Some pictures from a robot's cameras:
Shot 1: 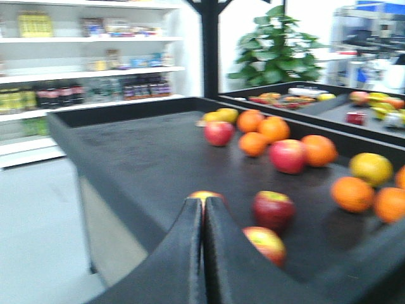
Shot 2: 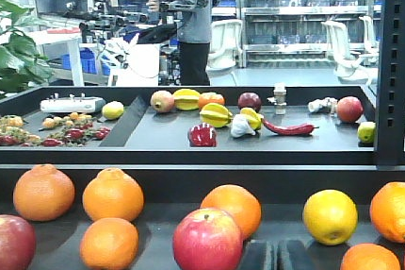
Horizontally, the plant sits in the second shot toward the left.
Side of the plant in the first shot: right.
